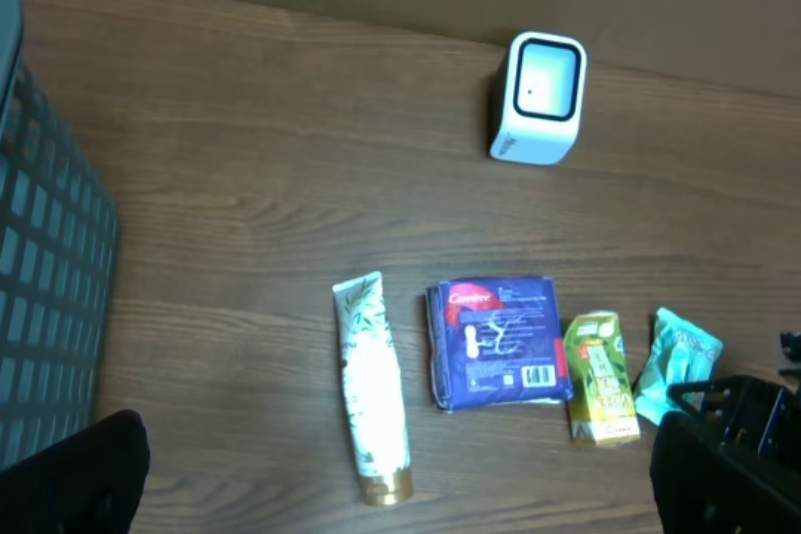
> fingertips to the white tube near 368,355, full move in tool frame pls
23 millimeters left / 197 millimeters down / 297 millimeters forward
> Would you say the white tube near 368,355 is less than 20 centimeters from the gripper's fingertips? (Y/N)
N
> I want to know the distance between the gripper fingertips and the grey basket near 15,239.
About 285 millimeters
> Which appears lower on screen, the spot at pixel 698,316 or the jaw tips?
The jaw tips
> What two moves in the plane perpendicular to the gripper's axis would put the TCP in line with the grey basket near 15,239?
217 millimeters left / 33 millimeters down
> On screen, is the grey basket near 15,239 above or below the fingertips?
Above
